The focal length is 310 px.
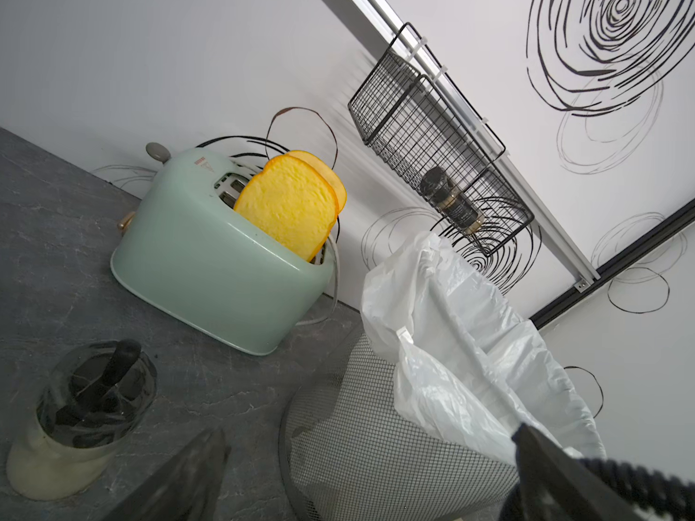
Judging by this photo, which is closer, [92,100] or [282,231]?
[282,231]

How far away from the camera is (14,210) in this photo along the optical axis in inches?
14.65

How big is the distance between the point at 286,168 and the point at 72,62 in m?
0.327

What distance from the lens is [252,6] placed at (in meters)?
0.417

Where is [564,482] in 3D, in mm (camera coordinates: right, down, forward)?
(48, 46, 66)

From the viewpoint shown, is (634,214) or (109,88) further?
(634,214)

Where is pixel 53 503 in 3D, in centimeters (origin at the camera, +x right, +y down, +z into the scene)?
(-22.1, 17.2, 25.0)

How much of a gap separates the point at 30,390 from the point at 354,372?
28.2 cm

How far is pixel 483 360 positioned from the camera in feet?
0.737

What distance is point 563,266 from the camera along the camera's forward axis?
775mm

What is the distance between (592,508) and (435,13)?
1.757 feet

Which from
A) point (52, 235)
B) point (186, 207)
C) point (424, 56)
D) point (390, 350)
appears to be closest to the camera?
point (390, 350)

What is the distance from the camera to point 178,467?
0.077 meters

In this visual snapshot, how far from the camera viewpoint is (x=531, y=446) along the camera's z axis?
0.079 m

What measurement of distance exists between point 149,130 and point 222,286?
0.287 meters

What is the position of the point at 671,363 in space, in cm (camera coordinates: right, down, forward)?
(69.9, 20.7, 62.5)

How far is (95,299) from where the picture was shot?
1.201 ft

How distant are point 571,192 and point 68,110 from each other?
0.889 m

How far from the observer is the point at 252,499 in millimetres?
336

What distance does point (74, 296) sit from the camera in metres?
0.353

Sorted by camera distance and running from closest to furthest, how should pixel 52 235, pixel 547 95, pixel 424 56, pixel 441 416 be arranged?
pixel 441 416 < pixel 52 235 < pixel 424 56 < pixel 547 95

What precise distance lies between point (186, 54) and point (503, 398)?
21.02 inches

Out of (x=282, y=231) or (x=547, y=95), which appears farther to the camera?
(x=547, y=95)
